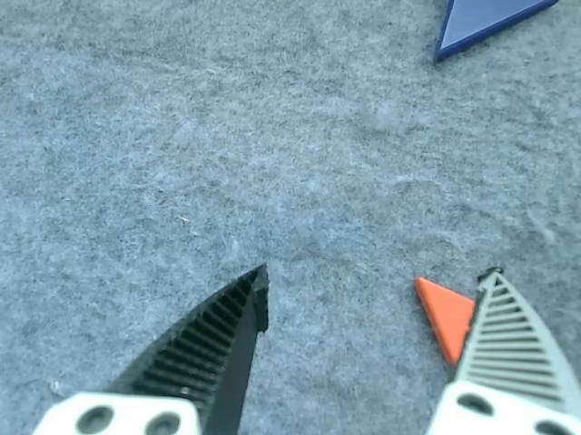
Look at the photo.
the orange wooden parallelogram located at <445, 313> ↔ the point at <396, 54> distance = 0.119 m.
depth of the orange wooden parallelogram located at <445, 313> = 0.155 m.
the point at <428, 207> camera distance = 0.175 m.
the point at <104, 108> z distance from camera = 0.196 m.
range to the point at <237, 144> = 0.187 m.
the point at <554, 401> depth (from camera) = 0.070 m.
